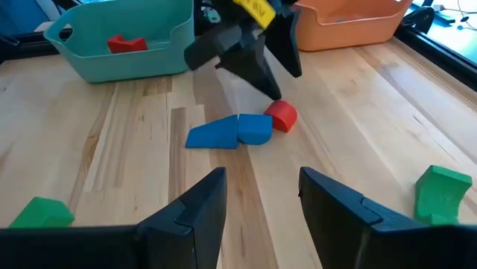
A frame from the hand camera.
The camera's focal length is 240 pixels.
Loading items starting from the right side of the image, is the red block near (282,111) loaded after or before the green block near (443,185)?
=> after
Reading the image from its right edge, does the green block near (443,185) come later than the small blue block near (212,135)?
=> no
